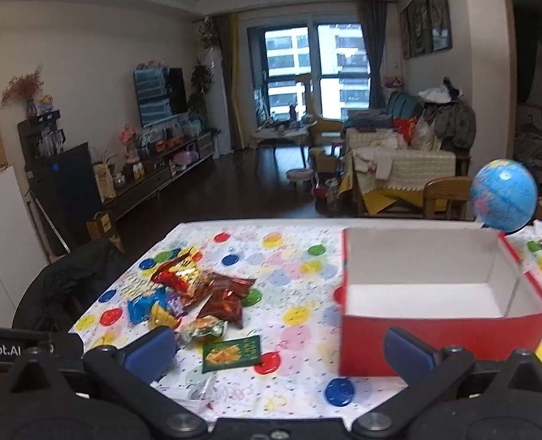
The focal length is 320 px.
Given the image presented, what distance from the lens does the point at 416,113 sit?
8.989 feet

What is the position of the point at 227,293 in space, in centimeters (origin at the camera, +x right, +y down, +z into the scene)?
(-6.6, 11.1, 48.2)

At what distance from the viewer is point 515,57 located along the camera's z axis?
59.76 inches

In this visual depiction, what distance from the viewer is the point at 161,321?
1.537 feet

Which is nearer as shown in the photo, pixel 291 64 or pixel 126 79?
pixel 126 79

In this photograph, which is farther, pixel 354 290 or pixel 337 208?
pixel 337 208

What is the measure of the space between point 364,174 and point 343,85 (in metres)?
3.21

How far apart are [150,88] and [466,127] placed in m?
3.37

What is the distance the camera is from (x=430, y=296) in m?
0.48

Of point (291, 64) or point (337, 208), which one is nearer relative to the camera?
point (337, 208)

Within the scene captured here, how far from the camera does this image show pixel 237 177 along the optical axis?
378.0cm

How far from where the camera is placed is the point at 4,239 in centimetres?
148.4

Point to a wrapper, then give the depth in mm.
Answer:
(222, 306), 470 mm

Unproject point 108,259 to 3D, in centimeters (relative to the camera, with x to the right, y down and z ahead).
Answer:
(-42.9, 9.4, 77.8)

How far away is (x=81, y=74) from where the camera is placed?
2443 millimetres

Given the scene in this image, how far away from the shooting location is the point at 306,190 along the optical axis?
316.5cm

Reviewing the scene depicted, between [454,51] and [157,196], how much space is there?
3171mm

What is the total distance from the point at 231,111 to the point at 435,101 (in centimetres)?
353.1
